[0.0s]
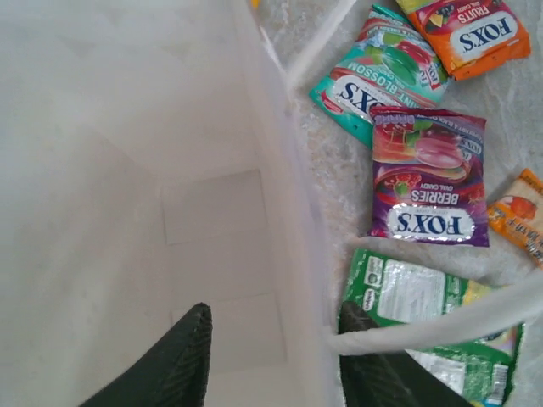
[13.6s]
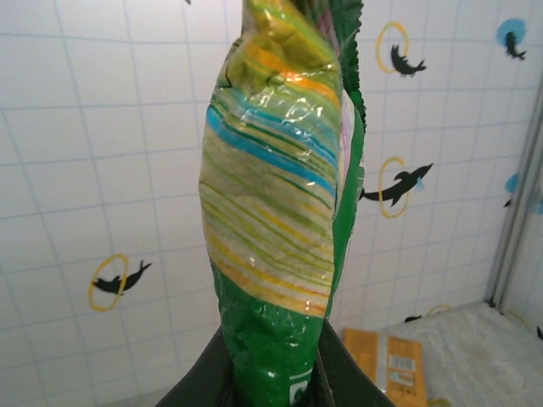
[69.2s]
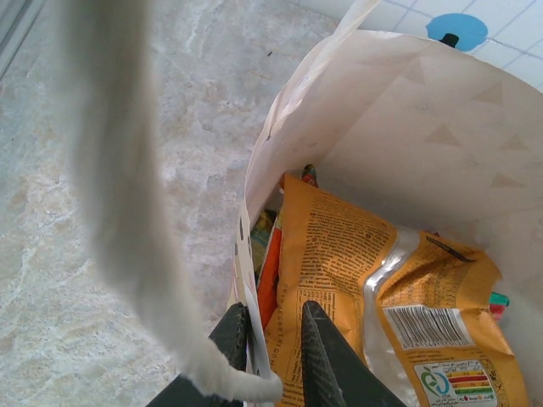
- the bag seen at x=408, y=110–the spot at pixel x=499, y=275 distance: 5.4 in
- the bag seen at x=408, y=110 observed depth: 5.9 in
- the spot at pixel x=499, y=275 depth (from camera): 8.3 in
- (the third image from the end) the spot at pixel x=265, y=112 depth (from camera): 15.5 in
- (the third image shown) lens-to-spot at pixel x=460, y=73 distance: 4.9 in
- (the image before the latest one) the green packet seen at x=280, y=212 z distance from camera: 2.1 in
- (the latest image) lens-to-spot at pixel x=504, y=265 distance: 8.3 in
